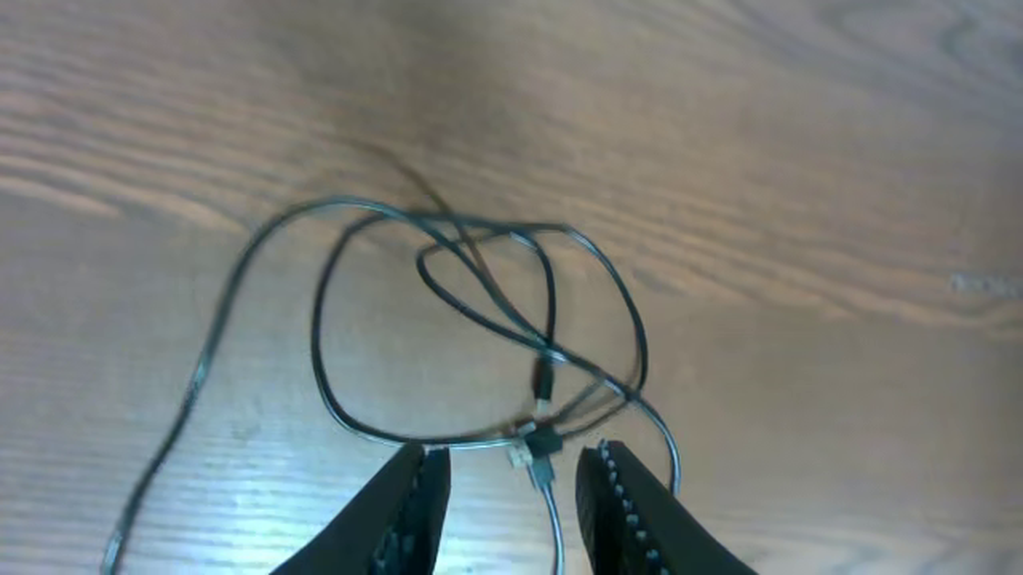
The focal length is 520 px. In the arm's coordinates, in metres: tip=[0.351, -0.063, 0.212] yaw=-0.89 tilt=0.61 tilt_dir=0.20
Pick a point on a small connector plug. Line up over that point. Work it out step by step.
Small connector plug: at (544, 372)
Going straight down, the gripper lands at: (394, 372)
Error right in the picture: about 0.094 m
Error up in the picture: about -0.002 m
Picture right, in the arm's axes = (cos(yaw), sin(yaw)) = (cos(-0.89), sin(-0.89)) = (0.629, -0.777)
Picture up, in the arm's axes = (-sin(yaw), cos(yaw)) = (0.777, 0.629)
Move = error right * picture right + error up * picture up = 0.094 * (0.629, -0.777) + (-0.002) * (0.777, 0.629) = (0.058, -0.074) m
New position = tip + move = (0.351, -0.063) + (0.058, -0.074) = (0.409, -0.137) m
Distance to move = sqrt(0.058^2 + (-0.074)^2) = 0.094 m
Lined up already (within 0.02 m)? 0.094 >= 0.02, so no
